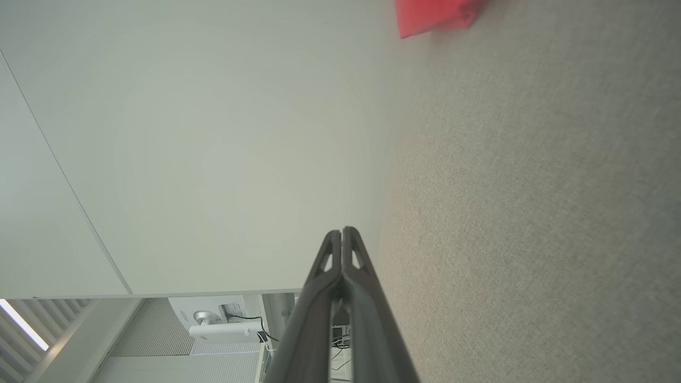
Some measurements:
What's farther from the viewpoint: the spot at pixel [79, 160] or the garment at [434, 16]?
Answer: spot at pixel [79, 160]
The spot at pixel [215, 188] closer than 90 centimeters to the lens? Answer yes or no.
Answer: Yes.
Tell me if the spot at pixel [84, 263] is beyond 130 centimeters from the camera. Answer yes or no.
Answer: No.
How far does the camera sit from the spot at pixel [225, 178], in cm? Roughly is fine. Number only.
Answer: 68
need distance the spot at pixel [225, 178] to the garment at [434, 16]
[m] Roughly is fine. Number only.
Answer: 0.60
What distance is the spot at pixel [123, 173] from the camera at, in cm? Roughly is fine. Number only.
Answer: 66
